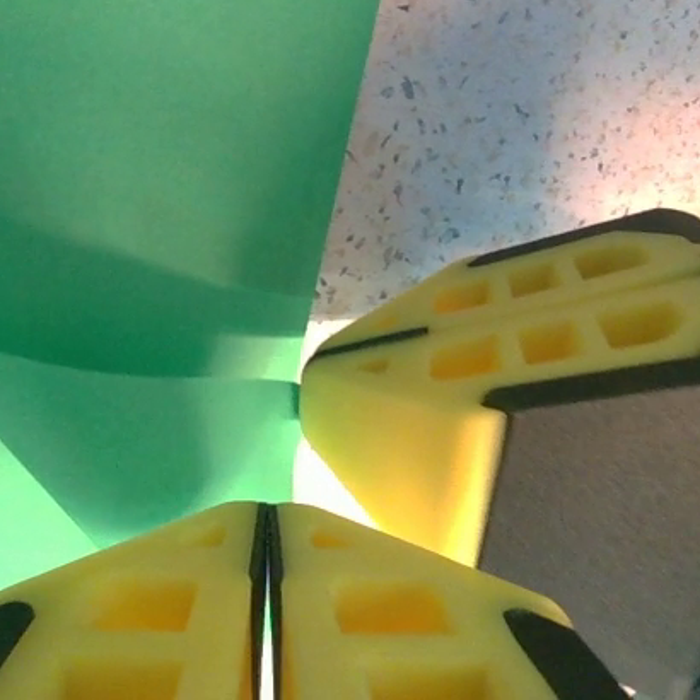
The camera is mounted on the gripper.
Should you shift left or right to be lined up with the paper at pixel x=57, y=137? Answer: left
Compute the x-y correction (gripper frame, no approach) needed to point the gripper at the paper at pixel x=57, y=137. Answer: left 34 millimeters, up 47 millimeters
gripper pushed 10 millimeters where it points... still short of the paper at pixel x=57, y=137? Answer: yep
